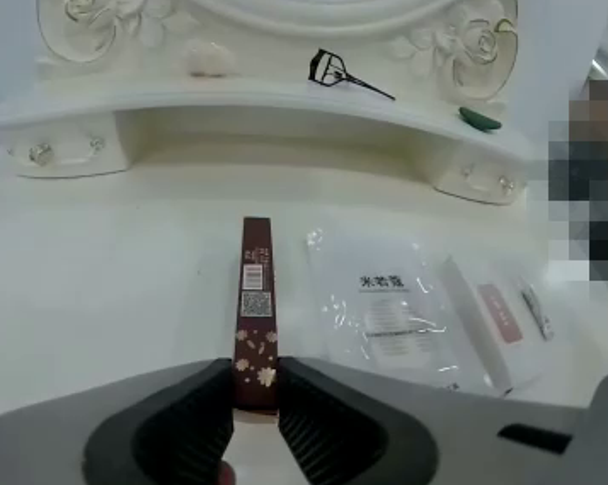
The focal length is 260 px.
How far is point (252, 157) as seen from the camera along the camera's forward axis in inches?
11.83

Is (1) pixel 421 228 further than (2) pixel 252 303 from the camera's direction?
Yes

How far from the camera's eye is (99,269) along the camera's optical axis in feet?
0.511

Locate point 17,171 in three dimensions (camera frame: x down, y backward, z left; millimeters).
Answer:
(-89, -189, 342)

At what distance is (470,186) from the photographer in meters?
0.320

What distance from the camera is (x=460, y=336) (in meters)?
0.185

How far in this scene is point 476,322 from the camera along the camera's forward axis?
190 millimetres

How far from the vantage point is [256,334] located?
4.63 inches

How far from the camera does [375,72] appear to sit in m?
0.307

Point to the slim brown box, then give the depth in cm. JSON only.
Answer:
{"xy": [254, 295], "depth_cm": 13.0}

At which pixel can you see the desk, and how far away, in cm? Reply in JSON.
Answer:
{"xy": [48, 295], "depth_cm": 12.9}

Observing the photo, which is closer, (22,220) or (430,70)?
(22,220)

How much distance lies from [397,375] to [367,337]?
0.102ft

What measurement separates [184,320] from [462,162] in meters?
0.344

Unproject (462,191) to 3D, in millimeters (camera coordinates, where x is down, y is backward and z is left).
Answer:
(-66, -326, -213)

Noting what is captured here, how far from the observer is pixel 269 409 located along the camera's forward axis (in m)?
0.098

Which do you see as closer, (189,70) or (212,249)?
(212,249)

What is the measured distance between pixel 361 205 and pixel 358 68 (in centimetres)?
18.7

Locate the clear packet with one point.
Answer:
(387, 308)

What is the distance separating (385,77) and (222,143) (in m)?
0.239
